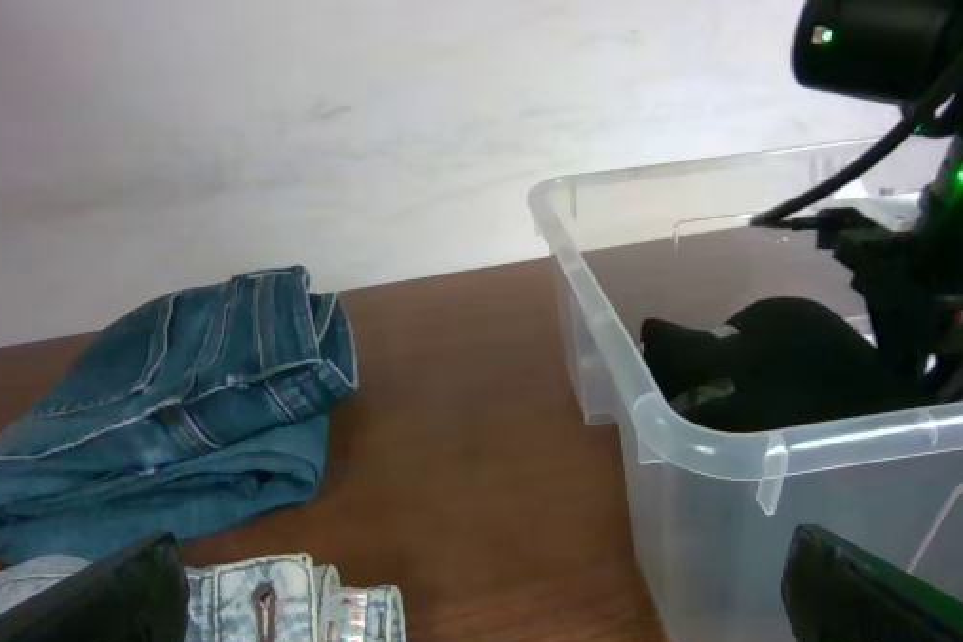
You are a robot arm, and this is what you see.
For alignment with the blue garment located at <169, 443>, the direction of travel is left.
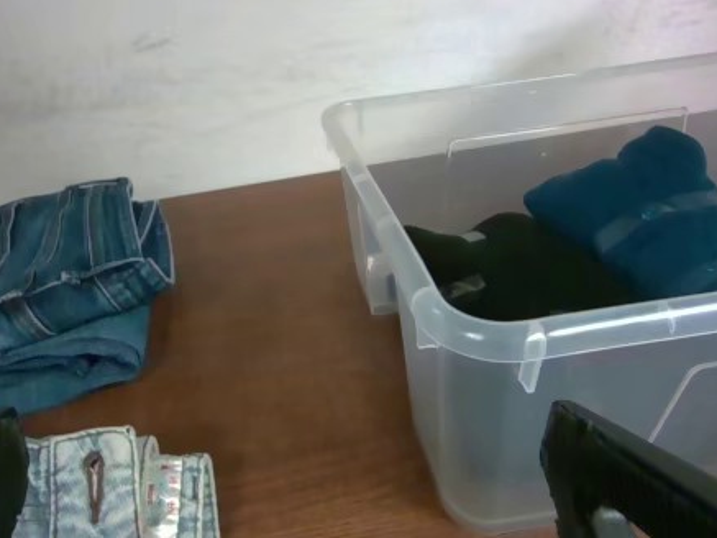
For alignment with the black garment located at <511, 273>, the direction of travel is right.
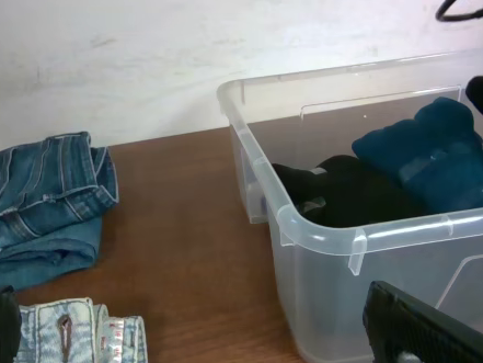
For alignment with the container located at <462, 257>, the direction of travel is right.
